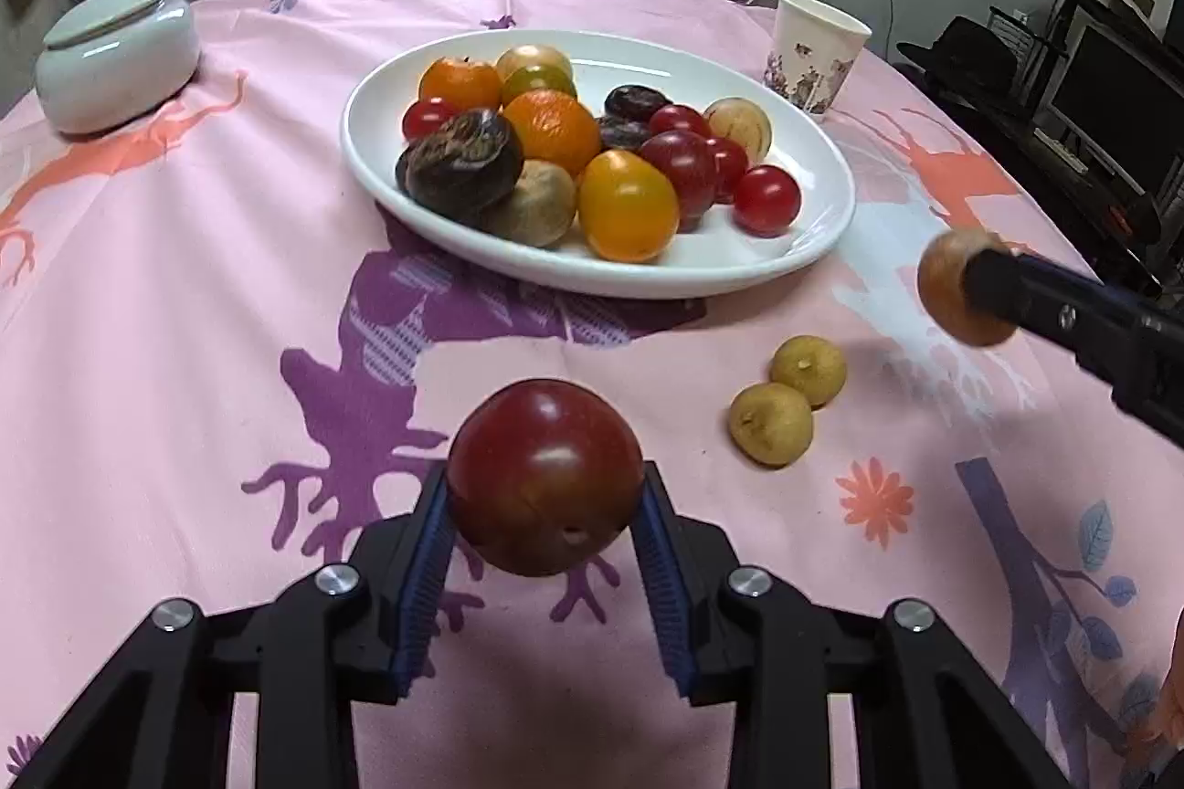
Query: If you stuck a marker halfway between the brown round fruit at (944, 260) and the dark red fruit at (543, 475), which side of the marker would the dark red fruit at (543, 475) be on, right or left?
Result: Left
Query: If the dark red fruit at (543, 475) were pushed directly away from the paper cup at (817, 42), would it move to the right or left in the image?
Result: Left
Query: The brown round fruit at (944, 260) should sit in the middle of the final image. Adding canvas is not allowed, only trimming: which side, left or right?
Result: Left
Query: If you ran a tape measure from the lens to each object, which of the brown round fruit at (944, 260) or the paper cup at (817, 42) would give the smaller reading?
Result: The brown round fruit
Query: Assuming x increases rightward, does the paper cup at (817, 42) have a smaller x-coordinate than the image's centre pixel?
Result: No
